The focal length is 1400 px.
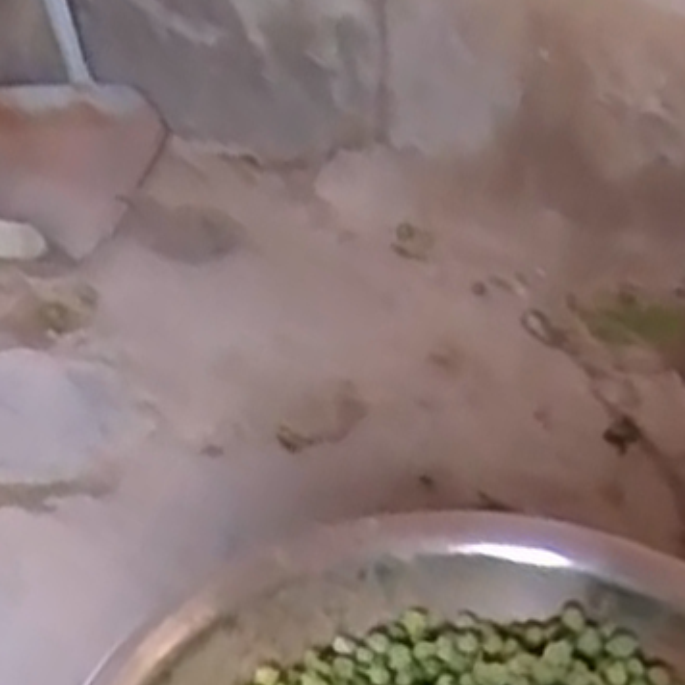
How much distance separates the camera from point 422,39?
4.707 ft

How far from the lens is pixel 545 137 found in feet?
4.519

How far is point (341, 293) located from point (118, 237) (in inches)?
11.07

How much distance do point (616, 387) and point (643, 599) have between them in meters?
0.377

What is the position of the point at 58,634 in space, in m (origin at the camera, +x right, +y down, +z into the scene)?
(-0.214, 0.219, 1.067)

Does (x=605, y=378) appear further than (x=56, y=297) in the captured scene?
No

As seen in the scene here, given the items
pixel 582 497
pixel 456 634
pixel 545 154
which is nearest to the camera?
pixel 456 634

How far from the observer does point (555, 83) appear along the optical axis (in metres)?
1.356

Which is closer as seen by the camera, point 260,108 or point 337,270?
point 337,270

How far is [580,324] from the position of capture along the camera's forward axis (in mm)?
1308

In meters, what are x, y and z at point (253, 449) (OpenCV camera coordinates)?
(-0.078, 0.092, 1.222)

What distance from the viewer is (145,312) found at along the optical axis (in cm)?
139.0

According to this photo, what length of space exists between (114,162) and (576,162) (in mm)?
556

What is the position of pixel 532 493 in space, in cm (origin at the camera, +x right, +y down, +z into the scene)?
(15.8, 12.5, 117.0)

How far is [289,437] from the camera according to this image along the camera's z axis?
1222 mm

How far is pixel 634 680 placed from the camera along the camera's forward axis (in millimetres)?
872

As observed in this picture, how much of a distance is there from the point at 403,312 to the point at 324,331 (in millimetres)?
81

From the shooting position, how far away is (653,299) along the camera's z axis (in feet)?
4.439

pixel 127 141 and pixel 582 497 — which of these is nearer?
pixel 582 497

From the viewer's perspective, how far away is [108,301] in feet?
4.640

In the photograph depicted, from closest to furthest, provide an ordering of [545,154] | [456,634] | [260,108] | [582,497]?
[456,634]
[582,497]
[545,154]
[260,108]

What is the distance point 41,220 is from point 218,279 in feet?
0.830

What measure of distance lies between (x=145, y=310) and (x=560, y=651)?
651 millimetres
